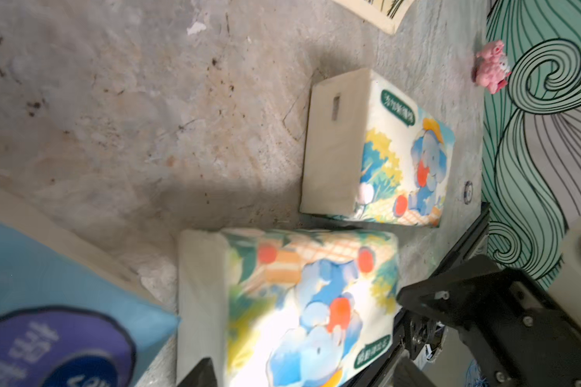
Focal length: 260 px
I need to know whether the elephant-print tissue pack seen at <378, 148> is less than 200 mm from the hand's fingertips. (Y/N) Y.
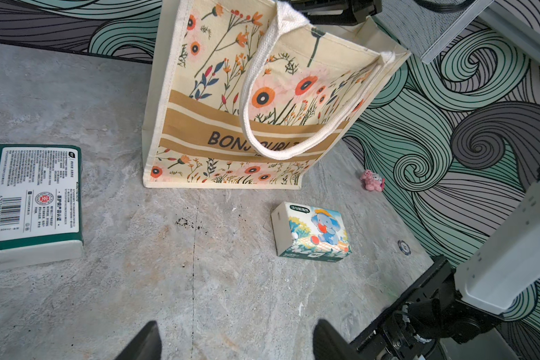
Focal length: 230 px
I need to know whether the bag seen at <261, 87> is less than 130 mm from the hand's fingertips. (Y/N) N.
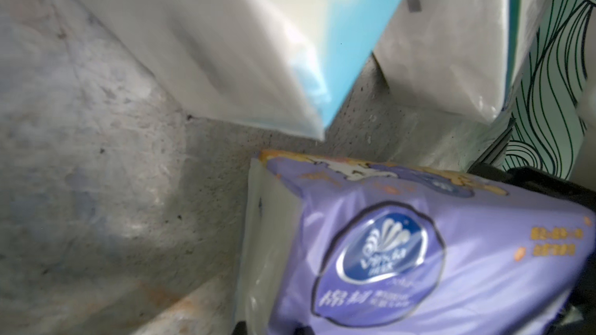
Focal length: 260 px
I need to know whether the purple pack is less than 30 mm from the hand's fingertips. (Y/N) N.
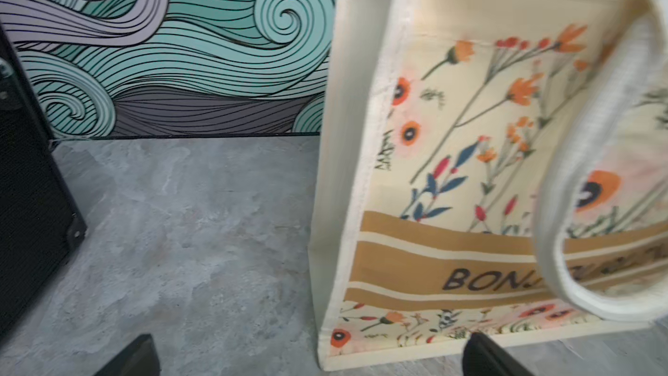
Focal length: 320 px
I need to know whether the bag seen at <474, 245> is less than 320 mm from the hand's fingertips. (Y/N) Y.
